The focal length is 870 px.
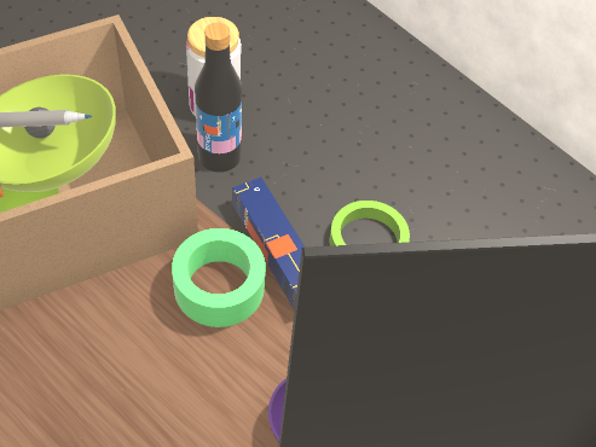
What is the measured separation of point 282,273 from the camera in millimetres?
1061

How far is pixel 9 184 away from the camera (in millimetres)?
982

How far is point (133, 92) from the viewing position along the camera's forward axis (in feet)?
3.723

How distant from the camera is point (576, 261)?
54.2 centimetres

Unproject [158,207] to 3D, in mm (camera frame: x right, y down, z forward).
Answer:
(-166, -19, 1028)

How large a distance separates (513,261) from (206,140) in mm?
669

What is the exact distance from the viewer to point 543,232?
45.83 inches

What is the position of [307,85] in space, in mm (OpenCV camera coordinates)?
(14, -205, 1292)

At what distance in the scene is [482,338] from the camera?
0.619 m

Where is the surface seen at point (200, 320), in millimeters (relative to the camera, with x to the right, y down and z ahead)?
(-118, 117, 1047)

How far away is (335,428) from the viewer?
733 millimetres

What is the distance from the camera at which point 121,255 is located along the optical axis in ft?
3.514

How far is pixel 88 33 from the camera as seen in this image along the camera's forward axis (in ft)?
3.600
